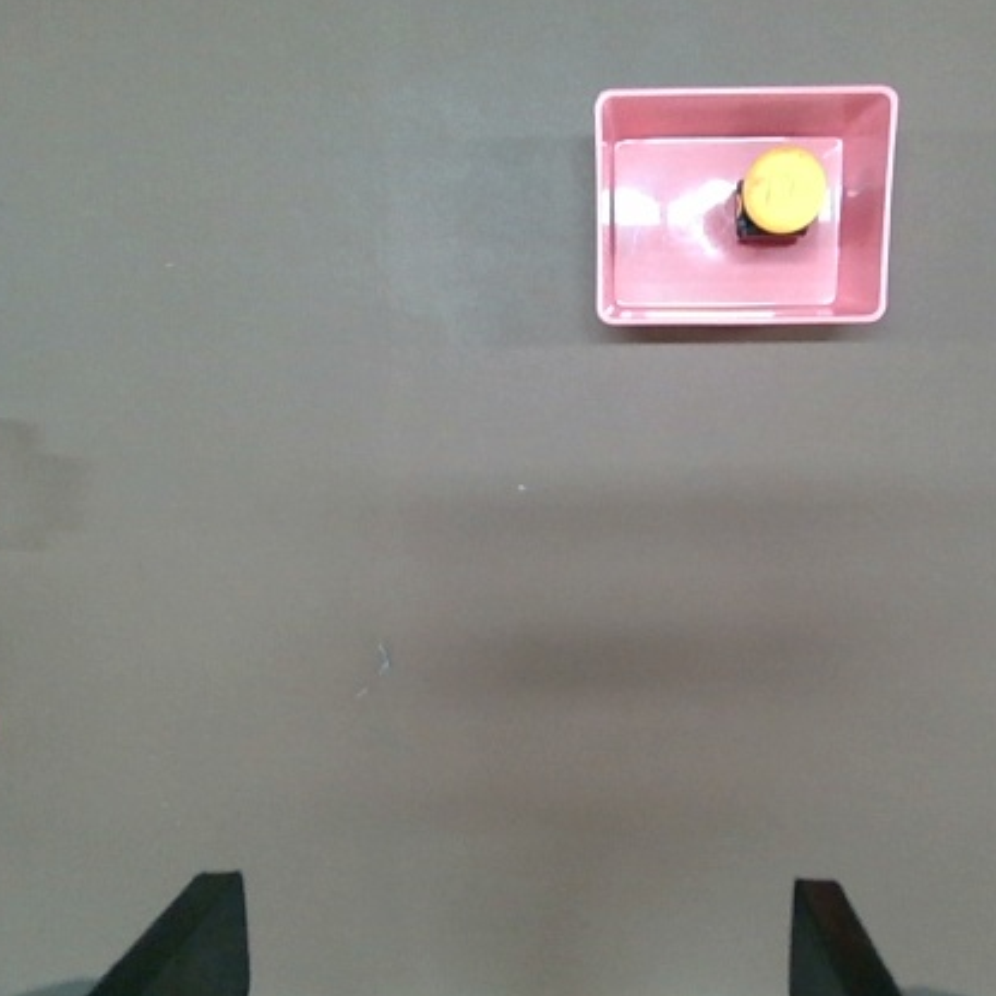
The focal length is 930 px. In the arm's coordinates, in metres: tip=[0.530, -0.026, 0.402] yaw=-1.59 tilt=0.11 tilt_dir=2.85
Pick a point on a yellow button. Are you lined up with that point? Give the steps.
Yellow button: at (783, 183)
Going straight down, the gripper lands at: (583, 518)
Offset right in the image ≈ 0.099 m
Offset up in the image ≈ 0.175 m
Image right, in the arm's axes = (cos(yaw), sin(yaw)) = (cos(-1.59), sin(-1.59)) = (-0.019, -1.000)
Image up, in the arm's axes = (-sin(yaw), cos(yaw)) = (1.000, -0.019)
Move = offset right * image right + offset up * image up = 0.099 * (-0.019, -1.000) + 0.175 * (1.000, -0.019) = (0.173, -0.102) m
Goal = tip + move = (0.530, -0.026) + (0.173, -0.102) = (0.703, -0.128) m
Length of the move = sqrt(0.173^2 + (-0.102)^2) = 0.201 m
Lined up (within 0.02 m)? 0.201 >= 0.02, so no
